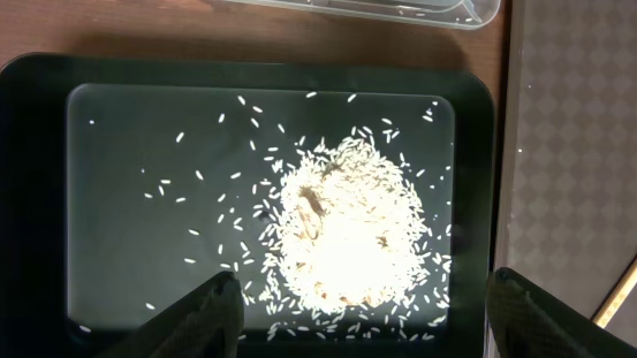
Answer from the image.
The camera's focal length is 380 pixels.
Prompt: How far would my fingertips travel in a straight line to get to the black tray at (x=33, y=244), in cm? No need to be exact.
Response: The gap is 22 cm.

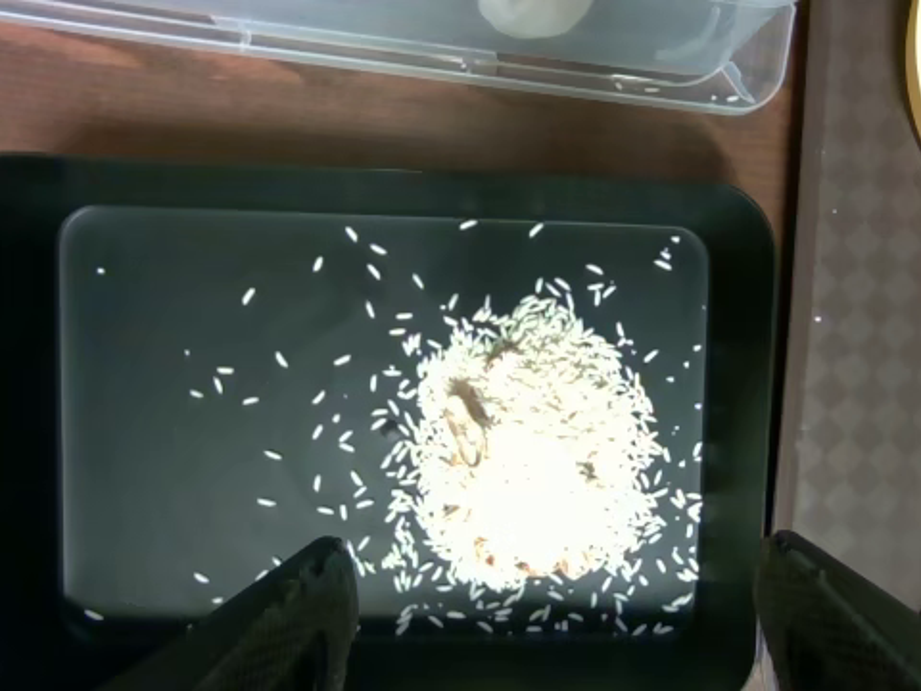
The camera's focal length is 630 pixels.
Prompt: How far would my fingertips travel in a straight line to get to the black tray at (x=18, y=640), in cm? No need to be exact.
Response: The gap is 24 cm.

